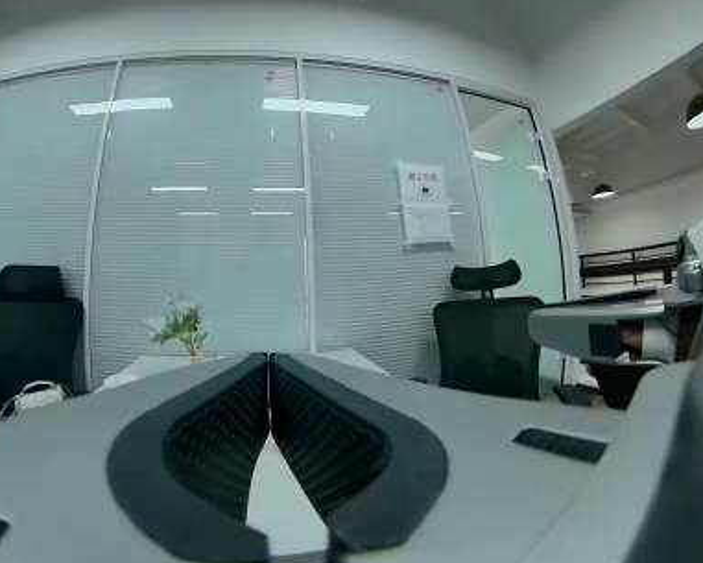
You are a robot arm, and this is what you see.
Operator: What's the distance to the spot at 416,146 from the camera position (metres)? Leave out the unit.
Robot: 1.56
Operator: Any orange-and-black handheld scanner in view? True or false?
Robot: false
Operator: I want to know how far the spot at 157,131 is from the camera. Answer in metres. Leave out the unit.
Robot: 1.03
Operator: In this picture, how far from the camera is the paper sheet @ 427,213 (metres)? Leave out the unit.
Robot: 1.57
